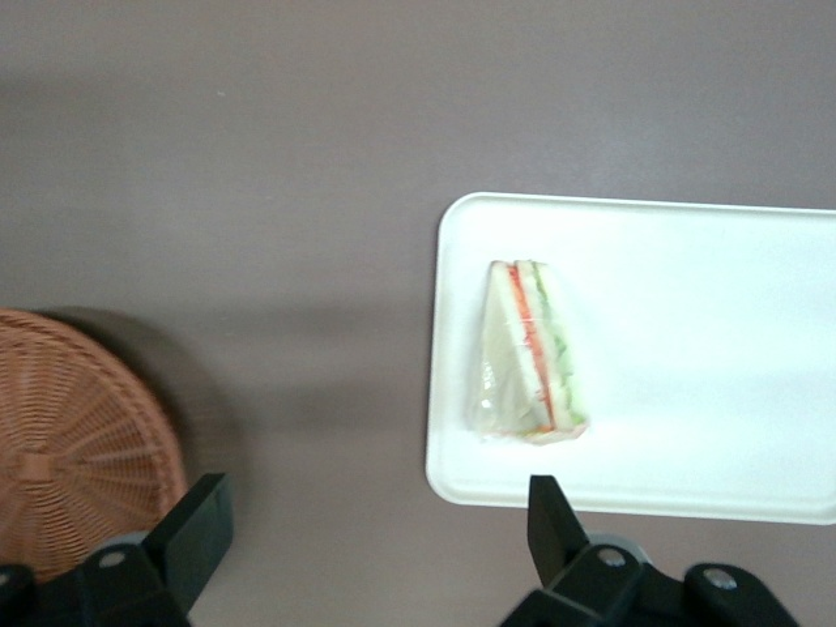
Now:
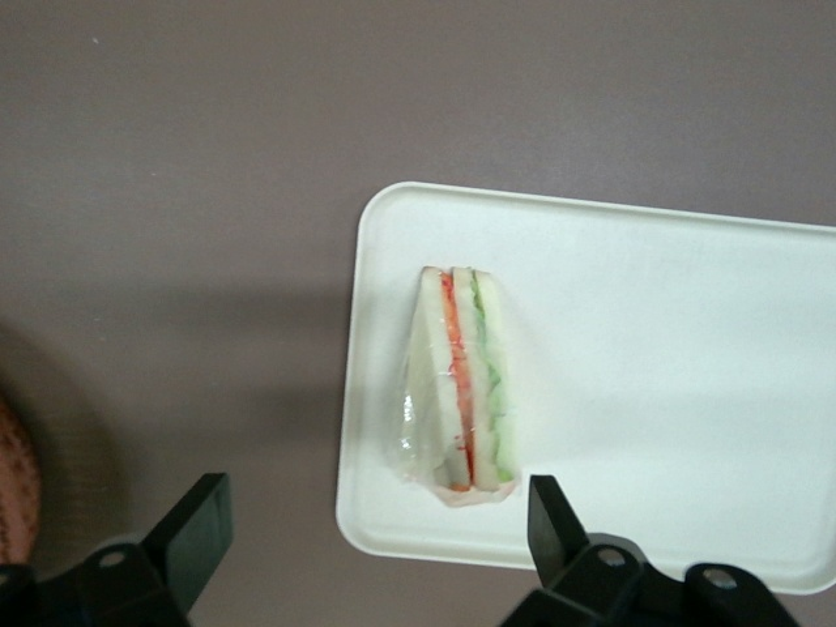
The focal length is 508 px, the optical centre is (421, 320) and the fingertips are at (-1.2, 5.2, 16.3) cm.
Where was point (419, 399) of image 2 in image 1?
[500, 367]
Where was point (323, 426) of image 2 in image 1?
[414, 398]
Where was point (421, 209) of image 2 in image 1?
[489, 214]
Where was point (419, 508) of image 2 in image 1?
[498, 462]
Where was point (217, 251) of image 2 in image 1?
[321, 258]
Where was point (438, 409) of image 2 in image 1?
[519, 371]
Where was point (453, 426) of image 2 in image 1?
[534, 383]
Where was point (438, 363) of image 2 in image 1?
[515, 336]
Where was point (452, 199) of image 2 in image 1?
[514, 204]
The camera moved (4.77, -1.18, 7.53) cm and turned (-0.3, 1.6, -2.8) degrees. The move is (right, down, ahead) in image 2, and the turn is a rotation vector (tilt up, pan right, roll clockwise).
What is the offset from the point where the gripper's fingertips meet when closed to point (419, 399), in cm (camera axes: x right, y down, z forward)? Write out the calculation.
In image 1: (500, 367)
Lens distortion: small
With the camera's turn undone = (500, 367) rotated by (0.3, -1.6, 2.8) degrees = (483, 368)
Disparity in x = 483 - 419 = 64 px
Pixels from centre = 483 - 421 = 62 px
Depth = (focal length * move right - pixels from centre * move ahead) / disparity = (508 * 4.77 - 62 * 7.53) / 64 = (2423.16 - 466.86) / 64 = 1956.3 / 64 = 30.6 cm
Right of the camera = (x - centre x) * depth / focal length = (419 - 421) * 30.6 / 508 = -0.1 cm
Down from the camera = (y - centre y) * depth / focal length = (399 - 320) * 30.6 / 508 = 4.8 cm
Offset = (right, down, depth) - fingertips = (-0.1, 4.8, 30.6) - (-1.2, 5.2, 16.3) = (1.1, -0.4, 14.3) cm
If I closed now, would that point be between the fingertips? no
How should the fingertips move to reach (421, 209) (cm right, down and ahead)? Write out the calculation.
In image 1: (489, 214)
Lens distortion: small
With the camera's turn undone = (489, 214) rotated by (0.3, -1.6, 2.8) degrees = (480, 215)
Disparity in x = 480 - 421 = 59 px
Pixels from centre = 480 - 421 = 59 px
Depth = (focal length * move right - pixels from centre * move ahead) / disparity = (508 * 4.77 - 59 * 7.53) / 59 = (2423.16 - 444.27) / 59 = 1978.89 / 59 = 33.5 cm
Right of the camera = (x - centre x) * depth / focal length = (421 - 421) * 33.5 / 508 = 0.0 cm
Down from the camera = (y - centre y) * depth / focal length = (209 - 320) * 33.5 / 508 = -7.3 cm
Offset = (right, down, depth) - fingertips = (0.0, -7.3, 33.5) - (-1.2, 5.2, 16.3) = (1.2, -12.5, 17.2) cm
If I closed now, would that point be between the fingertips? no
